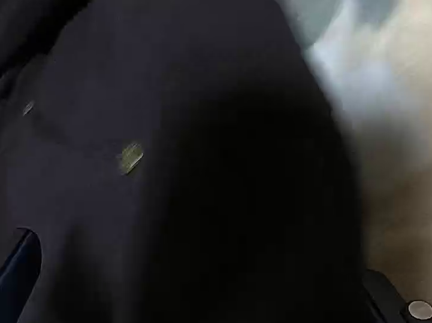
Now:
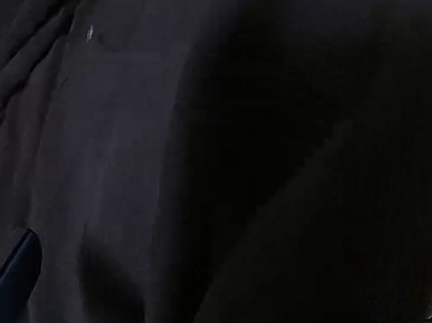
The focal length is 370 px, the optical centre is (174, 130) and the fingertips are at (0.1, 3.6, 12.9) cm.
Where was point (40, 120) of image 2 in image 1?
out of view
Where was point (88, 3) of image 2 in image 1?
[30, 72]
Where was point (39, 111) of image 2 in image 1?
out of view
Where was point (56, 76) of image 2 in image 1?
out of view
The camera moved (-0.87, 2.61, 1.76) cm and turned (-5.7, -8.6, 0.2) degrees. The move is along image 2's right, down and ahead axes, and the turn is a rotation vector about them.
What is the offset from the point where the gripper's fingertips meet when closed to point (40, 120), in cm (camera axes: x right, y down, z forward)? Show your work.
Match in image 1: out of view, so can't triangulate
Depth by eye ≈ 30.0 cm
Right of the camera ≈ -11.4 cm
Down from the camera ≈ -0.9 cm
Offset = (right, down, depth) − fingertips = (-11.4, -0.9, 30.0) − (0.1, 3.6, 12.9) = (-11.5, -4.5, 17.1) cm
Is that point where the fingertips would close? no
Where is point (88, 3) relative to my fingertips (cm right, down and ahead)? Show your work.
Match in image 1: (30, 72)
Lens distortion: too large to triangulate
Depth by eye ≈ 28.4 cm
Right of the camera ≈ -7.0 cm
Down from the camera ≈ -10.4 cm
Offset = (right, down, depth) − fingertips = (-7.0, -10.4, 28.4) − (0.1, 3.6, 12.9) = (-7.1, -14.0, 15.5) cm
Is that point where the fingertips would close? no
